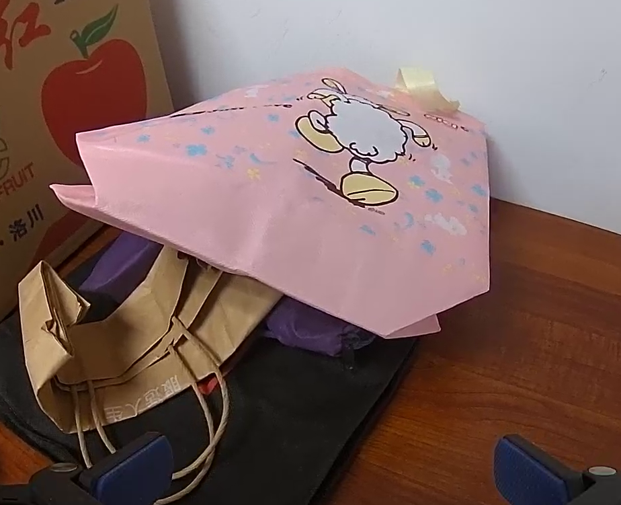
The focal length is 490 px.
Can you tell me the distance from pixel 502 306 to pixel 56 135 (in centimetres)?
47.1

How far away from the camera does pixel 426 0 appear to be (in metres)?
0.455

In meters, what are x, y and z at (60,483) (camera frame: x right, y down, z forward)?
(-0.046, 0.040, 0.076)

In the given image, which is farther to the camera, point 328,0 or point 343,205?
point 328,0

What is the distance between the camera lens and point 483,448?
0.287m

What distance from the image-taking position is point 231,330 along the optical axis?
37.4cm

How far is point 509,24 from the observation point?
0.426 meters

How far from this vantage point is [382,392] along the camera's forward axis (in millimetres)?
332

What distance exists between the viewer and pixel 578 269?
0.414 metres

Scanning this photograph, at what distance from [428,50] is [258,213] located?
316 mm

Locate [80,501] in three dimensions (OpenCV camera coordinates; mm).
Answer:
(-40, 41, 70)

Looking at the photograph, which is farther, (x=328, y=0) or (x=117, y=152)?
(x=328, y=0)

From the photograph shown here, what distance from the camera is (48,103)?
18.09 inches

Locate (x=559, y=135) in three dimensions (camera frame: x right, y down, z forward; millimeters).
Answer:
(256, -128, 465)

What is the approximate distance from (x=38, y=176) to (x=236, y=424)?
0.339 metres

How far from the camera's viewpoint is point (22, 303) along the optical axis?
35.9cm

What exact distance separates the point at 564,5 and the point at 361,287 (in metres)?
0.340

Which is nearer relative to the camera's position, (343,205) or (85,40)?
(343,205)

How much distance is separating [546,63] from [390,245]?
0.288 metres

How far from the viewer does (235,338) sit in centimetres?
36.9

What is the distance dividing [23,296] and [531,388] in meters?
0.404
